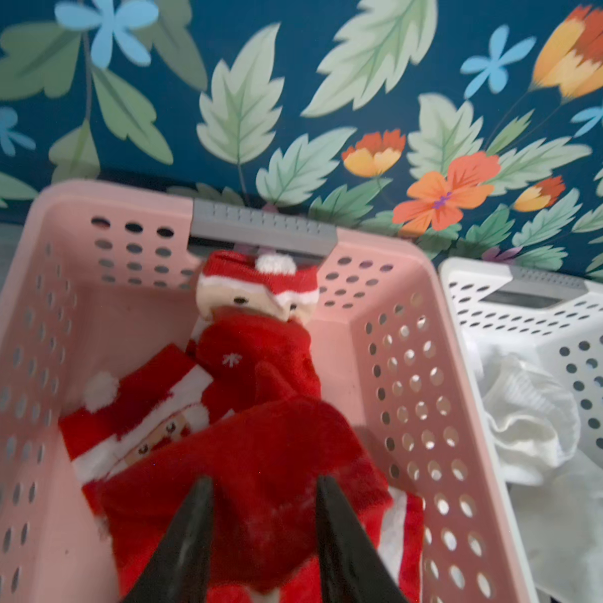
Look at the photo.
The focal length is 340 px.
[INFO] left/right shift for the white basket @ column 579, row 327: Right: 27.4 cm
[INFO] gripper advance to level with the pink basket @ column 97, row 294: 12.5 cm
[INFO] fingertip approach distance the white basket @ column 579, row 327: 19.4 cm
[INFO] sideways alignment to the pink basket @ column 97, row 294: Left: 10.6 cm
